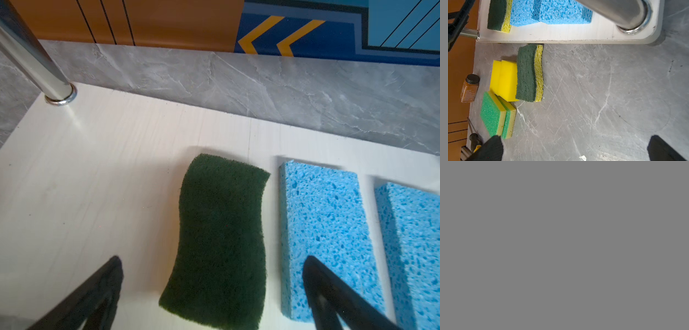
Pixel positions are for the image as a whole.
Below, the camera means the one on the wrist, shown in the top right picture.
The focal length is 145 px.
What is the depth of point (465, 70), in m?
0.664
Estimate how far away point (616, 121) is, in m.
0.190
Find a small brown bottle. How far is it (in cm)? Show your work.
Pixel: (470, 88)
Endpoints: (466, 102), (473, 74)
Apparent span = √((473 - 466)² + (102 - 74)²) = 29 px
Real span ≈ 11.5 cm
Distance from the camera = focal length · real span / apparent span = 145 · 11.5 / 29 = 57.5 cm
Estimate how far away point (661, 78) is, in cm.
16.2
